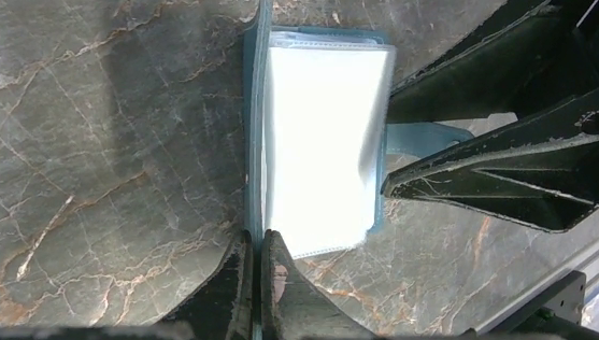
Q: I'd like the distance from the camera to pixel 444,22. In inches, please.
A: 10.7 in
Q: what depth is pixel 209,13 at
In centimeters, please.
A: 17.9 cm
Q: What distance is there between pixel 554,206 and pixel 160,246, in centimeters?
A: 16.8 cm
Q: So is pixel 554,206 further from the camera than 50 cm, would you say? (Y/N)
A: N
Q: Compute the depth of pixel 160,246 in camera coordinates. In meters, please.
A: 0.182 m
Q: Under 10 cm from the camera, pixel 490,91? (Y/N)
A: N
